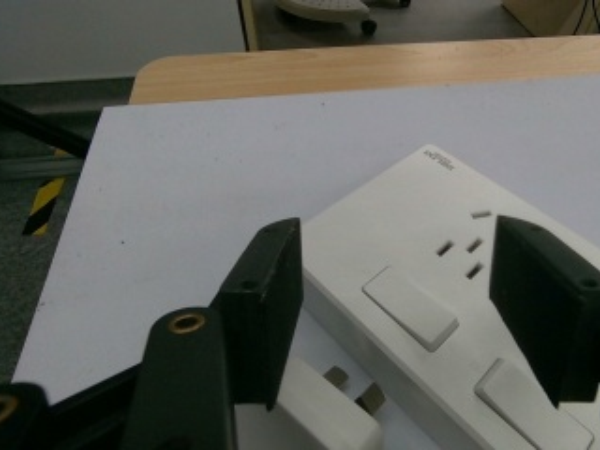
the depth at the white plug at pixel [327, 413] (cm)? A rough figure will do.
=> 10
the depth at the power strip at pixel [445, 282] (cm)? A rough figure will do.
=> 14
the depth at the rocker switch at pixel [411, 306] (cm)? A rough figure will do.
=> 13
